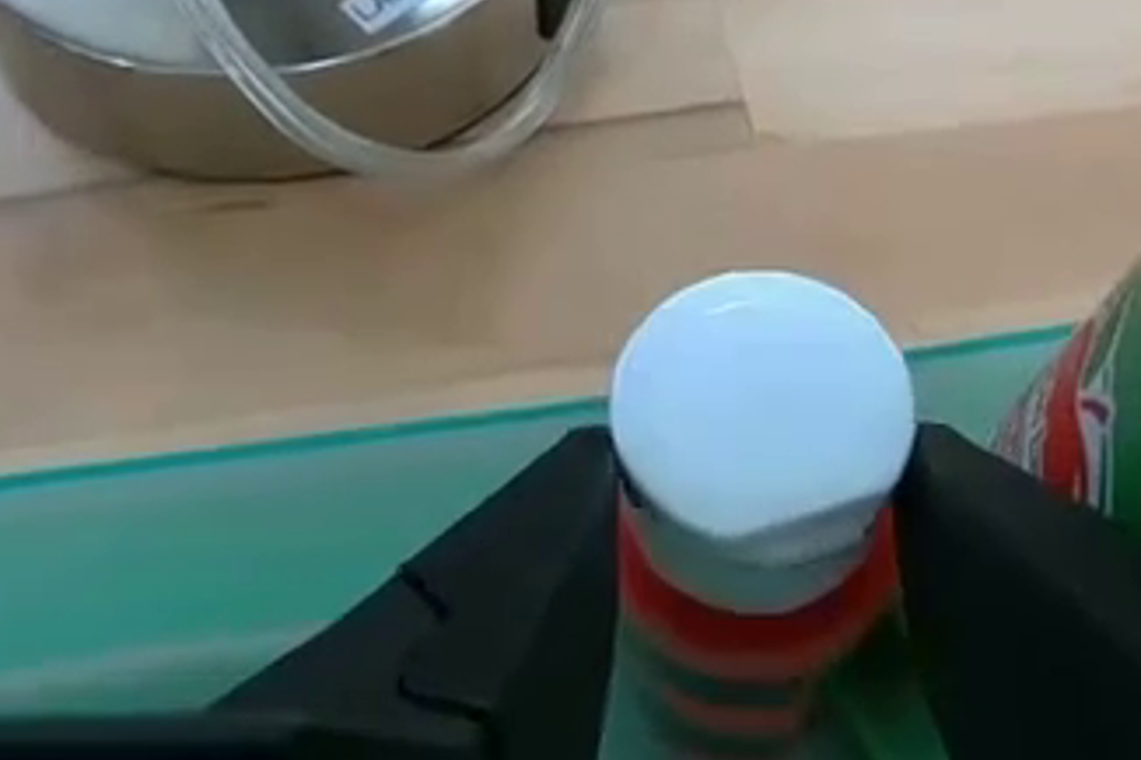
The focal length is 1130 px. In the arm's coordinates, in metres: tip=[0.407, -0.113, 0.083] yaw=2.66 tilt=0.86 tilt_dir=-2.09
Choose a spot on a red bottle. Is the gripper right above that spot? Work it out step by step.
Red bottle: pixel (761, 586)
Going straight down, the gripper lands at: (781, 482)
Offset right in the image ~ -0.002 m
Offset up in the image ~ -0.010 m
Image right, in the arm's axes = (cos(yaw), sin(yaw)) = (cos(2.66), sin(2.66)) = (-0.886, 0.463)
Image up, in the arm's axes = (-sin(yaw), cos(yaw)) = (-0.463, -0.886)
Move = offset right * image right + offset up * image up = -0.002 * (-0.886, 0.463) + (-0.010) * (-0.463, -0.886) = (0.006, 0.008) m
Goal = tip + move = (0.407, -0.113) + (0.006, 0.008) = (0.413, -0.105) m
Distance to move = sqrt(0.006**2 + 0.008**2) = 0.010 m
Lined up (within 0.02 m)? 0.010 < 0.02, so yes
